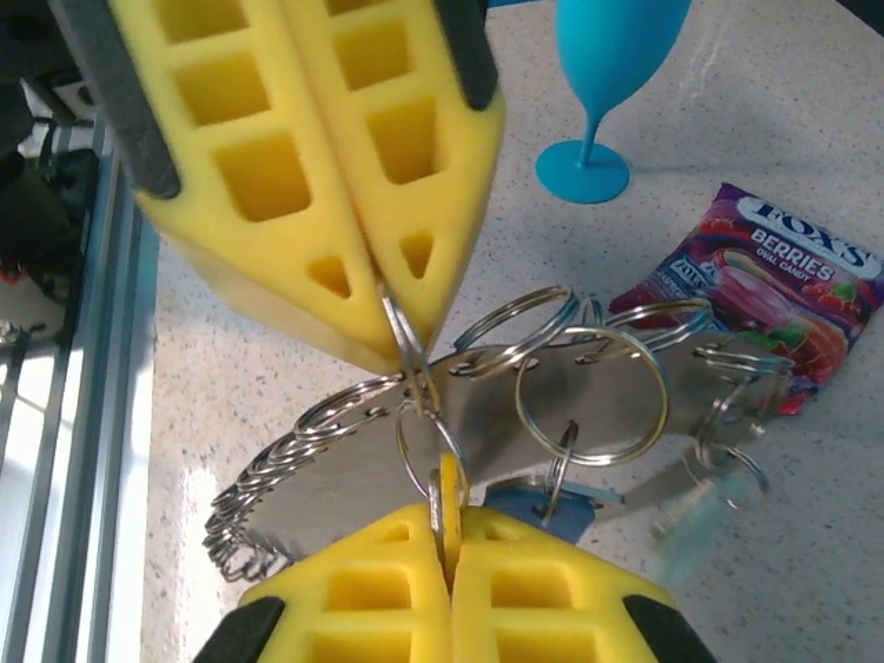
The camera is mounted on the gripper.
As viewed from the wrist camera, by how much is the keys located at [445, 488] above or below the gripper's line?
Offset is 0.6 inches up.
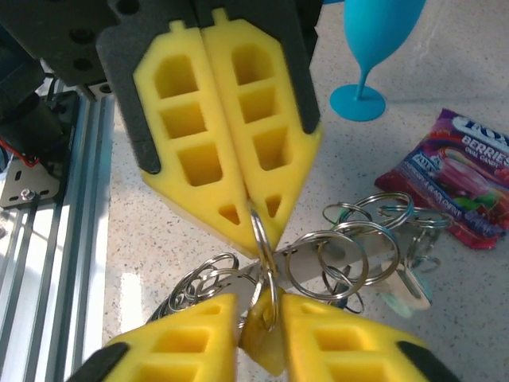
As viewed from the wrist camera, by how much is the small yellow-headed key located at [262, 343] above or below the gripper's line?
Offset is 0.6 inches down.
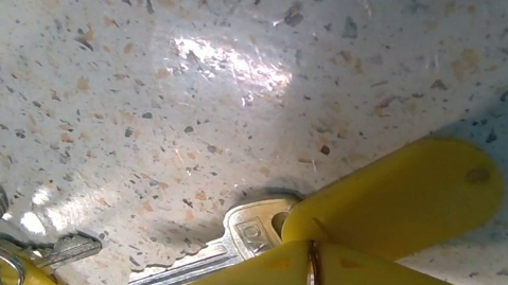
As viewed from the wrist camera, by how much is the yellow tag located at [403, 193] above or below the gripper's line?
Offset is 0.9 inches up.
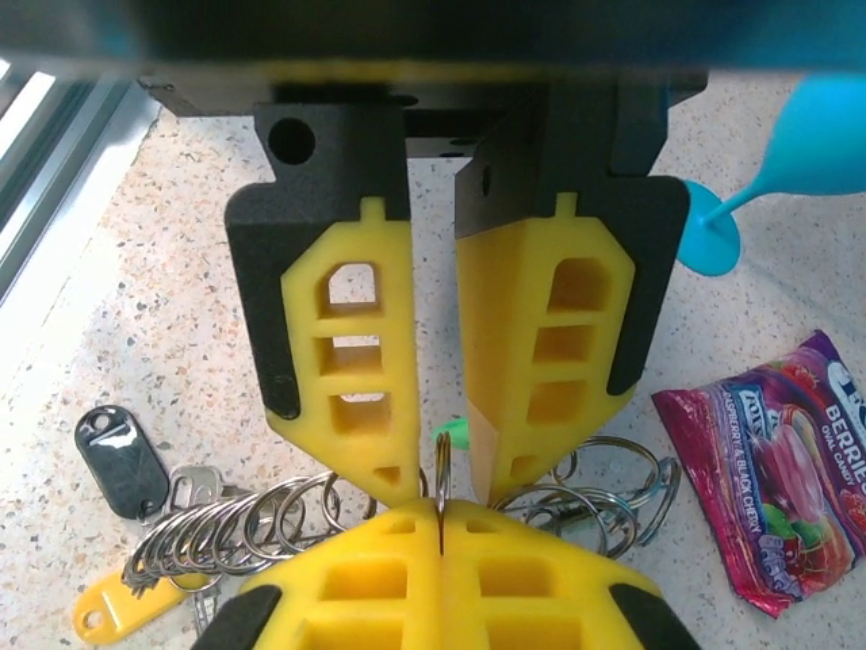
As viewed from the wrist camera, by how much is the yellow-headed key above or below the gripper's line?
Offset is 4.1 inches down.
